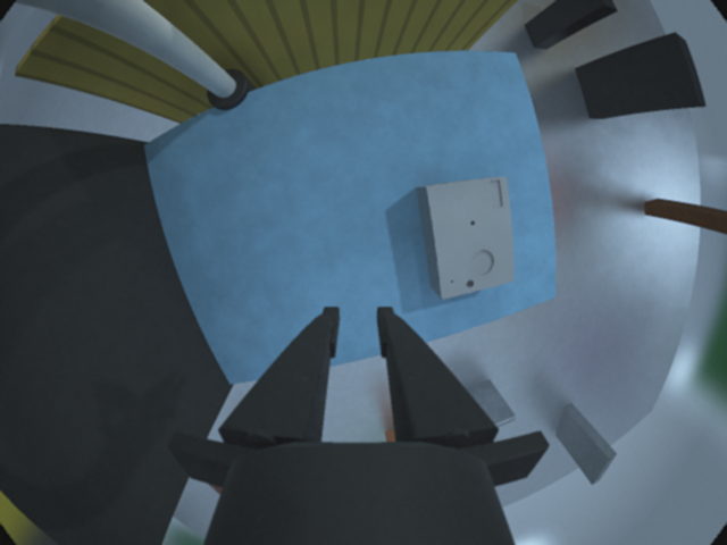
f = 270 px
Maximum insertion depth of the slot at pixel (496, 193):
0.5 cm
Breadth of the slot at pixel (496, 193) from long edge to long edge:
2.3 cm
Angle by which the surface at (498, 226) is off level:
0°
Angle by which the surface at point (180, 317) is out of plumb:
0°
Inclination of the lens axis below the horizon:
74°
